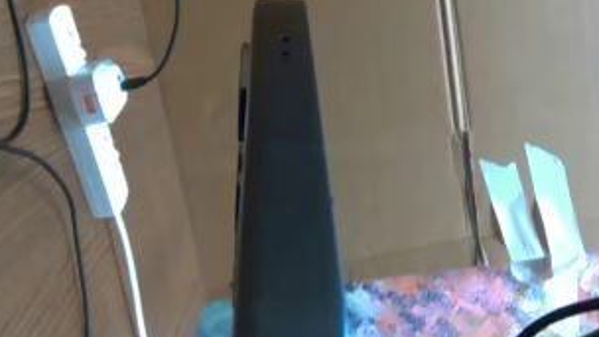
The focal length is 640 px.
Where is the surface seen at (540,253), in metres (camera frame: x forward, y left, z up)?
(1.048, -0.376, -0.133)

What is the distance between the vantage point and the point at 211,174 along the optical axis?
40.10 inches

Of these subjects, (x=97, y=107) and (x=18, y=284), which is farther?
(x=97, y=107)

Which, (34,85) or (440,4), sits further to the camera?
(440,4)

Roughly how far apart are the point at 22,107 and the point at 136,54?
37.9 centimetres

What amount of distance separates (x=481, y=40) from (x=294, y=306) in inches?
37.47

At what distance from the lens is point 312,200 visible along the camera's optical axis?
0.260 ft

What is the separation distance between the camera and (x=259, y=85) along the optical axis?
100mm

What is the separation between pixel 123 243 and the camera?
66.2cm

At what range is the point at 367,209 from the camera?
3.384ft

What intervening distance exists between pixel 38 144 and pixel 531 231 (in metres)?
0.784

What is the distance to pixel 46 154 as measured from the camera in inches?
21.14

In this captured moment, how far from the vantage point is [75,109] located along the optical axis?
0.557 meters

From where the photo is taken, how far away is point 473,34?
95.6 centimetres

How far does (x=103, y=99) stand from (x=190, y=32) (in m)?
0.425

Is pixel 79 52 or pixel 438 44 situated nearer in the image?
pixel 79 52

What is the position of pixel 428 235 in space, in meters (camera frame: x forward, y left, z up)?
(1.042, -0.201, -0.106)
